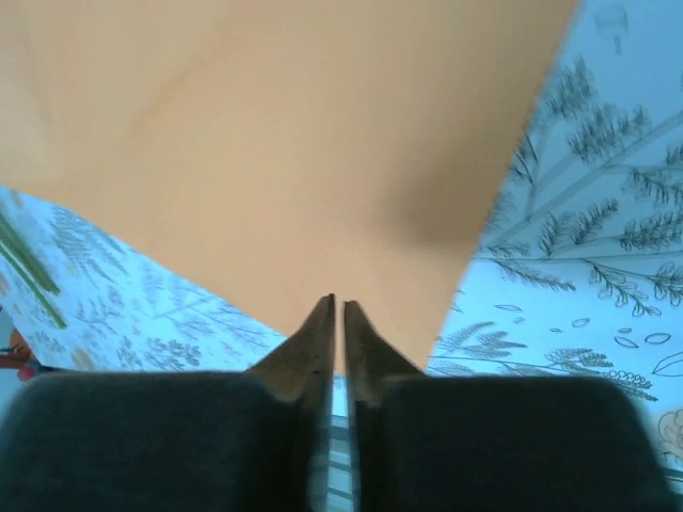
> Looking at this photo, what's the depth of the paper at (x=299, y=139)?
I'd estimate 17.4 cm.
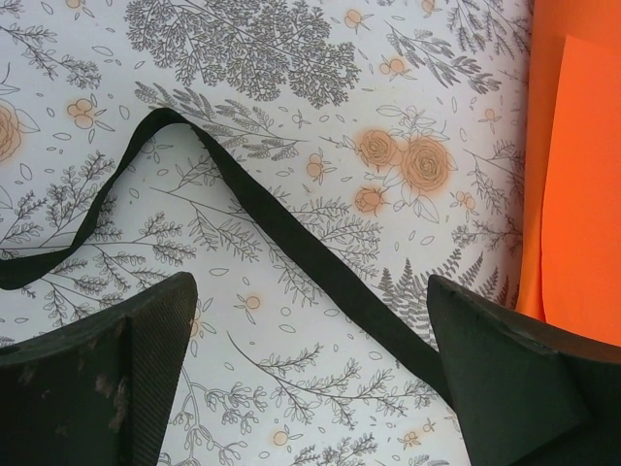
> Looking at this photo, what's the depth of pixel (x=350, y=382)?
I'd estimate 26.0 cm.
